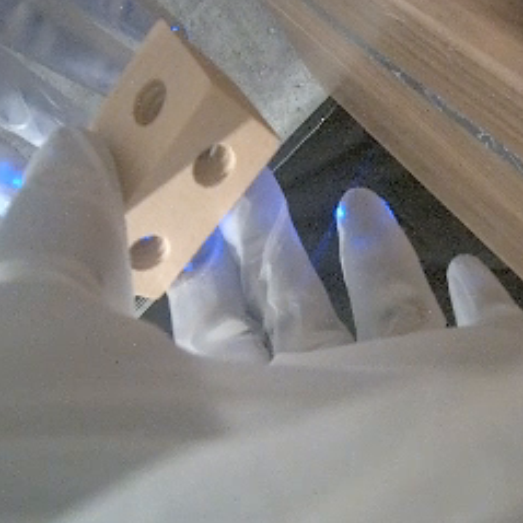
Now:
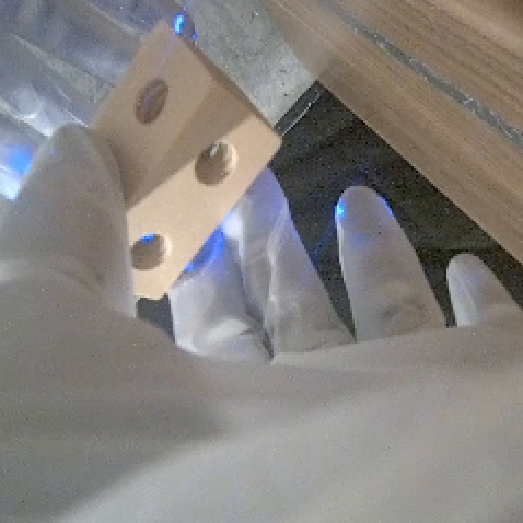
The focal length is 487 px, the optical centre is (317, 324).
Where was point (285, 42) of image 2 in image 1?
[299, 58]
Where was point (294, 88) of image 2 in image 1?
[307, 103]
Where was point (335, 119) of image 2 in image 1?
[347, 135]
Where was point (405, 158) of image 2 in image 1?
[417, 177]
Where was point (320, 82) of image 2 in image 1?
[333, 98]
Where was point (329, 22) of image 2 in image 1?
[345, 47]
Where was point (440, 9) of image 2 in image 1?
[457, 51]
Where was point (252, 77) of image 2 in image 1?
[266, 91]
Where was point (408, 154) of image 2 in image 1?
[419, 174]
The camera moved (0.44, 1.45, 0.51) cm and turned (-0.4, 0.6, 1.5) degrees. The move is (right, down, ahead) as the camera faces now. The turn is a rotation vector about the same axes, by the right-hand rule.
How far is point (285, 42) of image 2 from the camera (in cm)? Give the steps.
In image 1: (299, 58)
Lens distortion: small, but non-square pixels can throw off triangulation
Estimated depth ≈ 77.0 cm
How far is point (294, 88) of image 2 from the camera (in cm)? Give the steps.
In image 1: (307, 103)
Lens distortion: small, but non-square pixels can throw off triangulation
Estimated depth ≈ 81.6 cm
